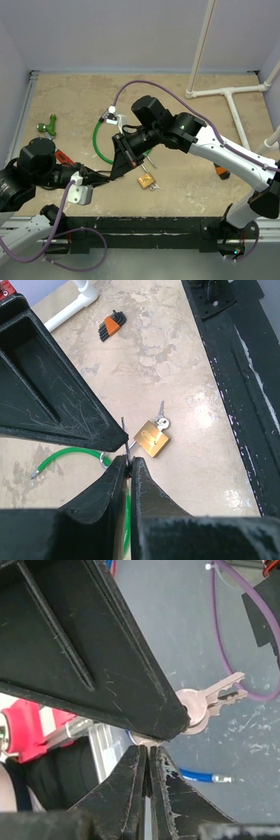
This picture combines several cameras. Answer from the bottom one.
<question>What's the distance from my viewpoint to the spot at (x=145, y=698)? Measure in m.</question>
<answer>0.146m</answer>
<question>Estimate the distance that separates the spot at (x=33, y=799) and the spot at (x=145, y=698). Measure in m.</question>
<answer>0.927m</answer>
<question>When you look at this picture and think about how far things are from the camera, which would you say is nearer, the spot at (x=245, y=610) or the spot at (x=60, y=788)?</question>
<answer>the spot at (x=245, y=610)</answer>
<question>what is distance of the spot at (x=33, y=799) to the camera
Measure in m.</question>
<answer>1.005m</answer>
